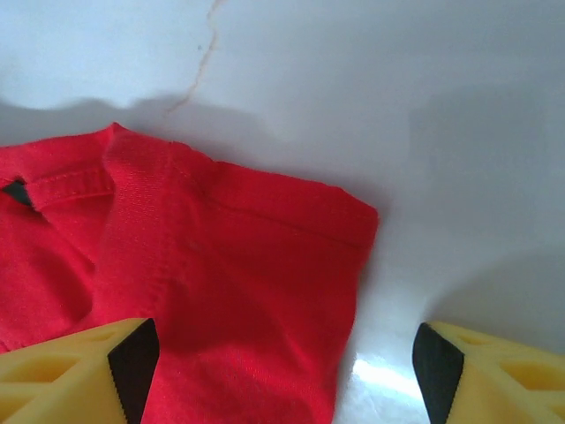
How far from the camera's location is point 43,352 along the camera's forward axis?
2.80 inches

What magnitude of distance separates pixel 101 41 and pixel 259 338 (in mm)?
117

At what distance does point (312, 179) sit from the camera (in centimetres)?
9.8

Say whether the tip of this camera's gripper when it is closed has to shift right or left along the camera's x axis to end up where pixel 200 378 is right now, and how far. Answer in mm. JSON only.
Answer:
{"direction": "left", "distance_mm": 25}

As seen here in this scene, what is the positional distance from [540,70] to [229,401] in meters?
0.112

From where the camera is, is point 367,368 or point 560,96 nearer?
point 560,96

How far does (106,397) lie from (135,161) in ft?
0.211

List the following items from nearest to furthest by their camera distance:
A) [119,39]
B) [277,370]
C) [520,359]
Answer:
[520,359] < [277,370] < [119,39]

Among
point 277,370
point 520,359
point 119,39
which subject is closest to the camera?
point 520,359

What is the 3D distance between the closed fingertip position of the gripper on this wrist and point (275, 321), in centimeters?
0.5

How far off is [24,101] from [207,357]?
13.9 cm

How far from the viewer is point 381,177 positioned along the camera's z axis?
0.090m

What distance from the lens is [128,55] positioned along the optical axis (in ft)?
0.393

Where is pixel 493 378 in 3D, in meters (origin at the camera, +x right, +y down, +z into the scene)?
(0.039, 0.030, 0.063)

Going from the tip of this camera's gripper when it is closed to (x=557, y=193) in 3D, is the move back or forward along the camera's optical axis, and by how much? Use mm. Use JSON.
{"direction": "back", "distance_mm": 20}

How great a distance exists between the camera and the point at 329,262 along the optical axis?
0.308ft

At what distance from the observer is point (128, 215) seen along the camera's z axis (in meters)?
0.107

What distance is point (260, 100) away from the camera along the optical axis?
0.101m

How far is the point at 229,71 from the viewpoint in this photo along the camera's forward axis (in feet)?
0.340

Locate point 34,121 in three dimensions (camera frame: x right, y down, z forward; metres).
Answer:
(-0.107, -0.040, 0.150)

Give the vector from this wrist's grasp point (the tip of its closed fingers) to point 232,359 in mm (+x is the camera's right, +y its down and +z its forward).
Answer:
(-15, 8, 4)

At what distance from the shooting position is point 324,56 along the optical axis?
0.091 m

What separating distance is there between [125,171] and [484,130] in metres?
0.097

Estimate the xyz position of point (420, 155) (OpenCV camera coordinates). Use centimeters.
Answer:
(3.4, -1.4, 8.5)

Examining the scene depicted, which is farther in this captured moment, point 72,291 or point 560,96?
point 72,291

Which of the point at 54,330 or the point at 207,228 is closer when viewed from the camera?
the point at 207,228

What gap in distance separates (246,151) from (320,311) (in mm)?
51
